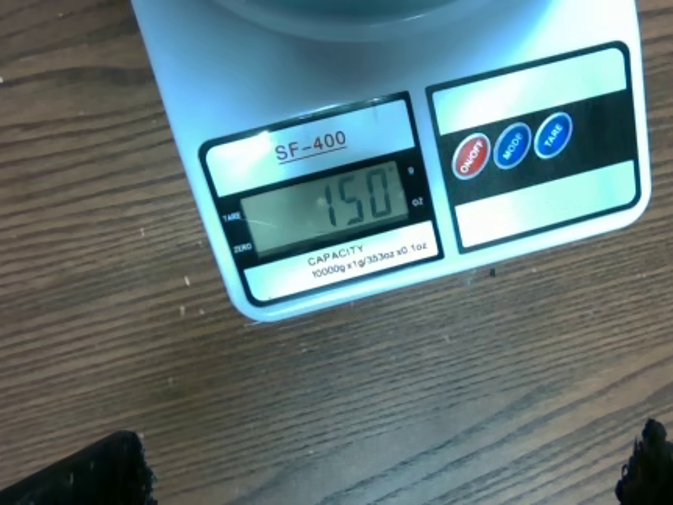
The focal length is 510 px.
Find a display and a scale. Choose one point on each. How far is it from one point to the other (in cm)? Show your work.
Display: pixel (334, 205), depth ≈ 16.6 cm
Scale: pixel (411, 133), depth ≈ 16.2 cm
Offset in the image plane ≈ 3.4 cm
Depth offset = 16.6 - 16.2 = 0.4 cm
Total distance = √(offset in the image plane² + depth offset²) = √(3.4² + 0.4²) = 3.4 cm
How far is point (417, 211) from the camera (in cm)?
17.0
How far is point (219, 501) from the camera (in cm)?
19.7
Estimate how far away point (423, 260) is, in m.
0.175
